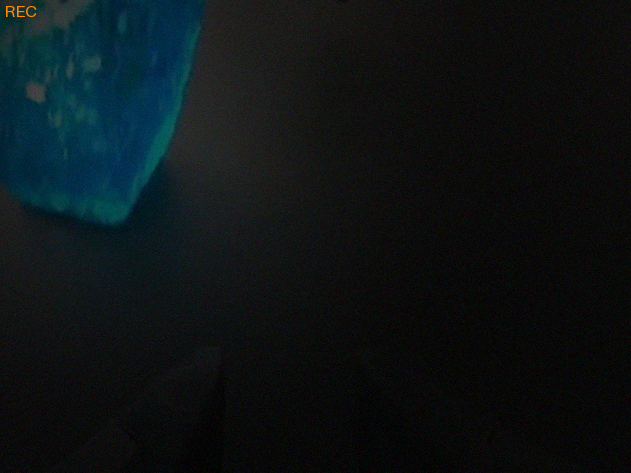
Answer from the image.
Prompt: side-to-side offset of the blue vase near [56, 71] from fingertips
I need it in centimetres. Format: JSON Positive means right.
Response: {"right_cm": -5}

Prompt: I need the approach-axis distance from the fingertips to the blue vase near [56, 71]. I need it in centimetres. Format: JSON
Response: {"value_cm": 6}

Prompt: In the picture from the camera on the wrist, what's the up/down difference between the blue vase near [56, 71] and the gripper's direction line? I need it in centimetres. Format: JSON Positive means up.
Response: {"up_cm": 5}

